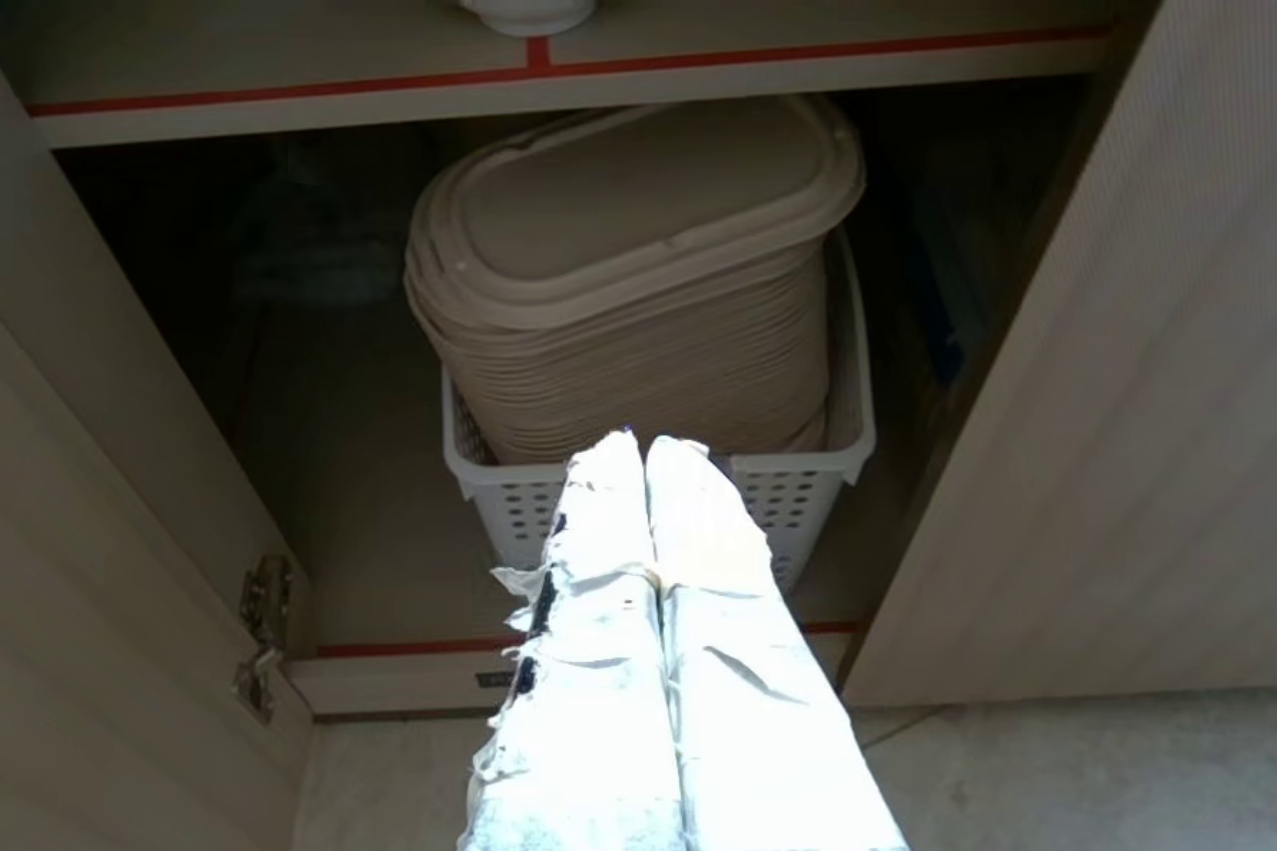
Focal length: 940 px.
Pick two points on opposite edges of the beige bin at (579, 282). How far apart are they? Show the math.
Physical span: about 22.9 cm
Edge pixels: (407, 290), (824, 272)
Apparent span = sqrt((824 - 407)^2 + (290 - 272)^2) = 417 px
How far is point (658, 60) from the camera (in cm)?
39.3
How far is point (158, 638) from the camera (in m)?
0.483
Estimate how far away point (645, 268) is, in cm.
46.8
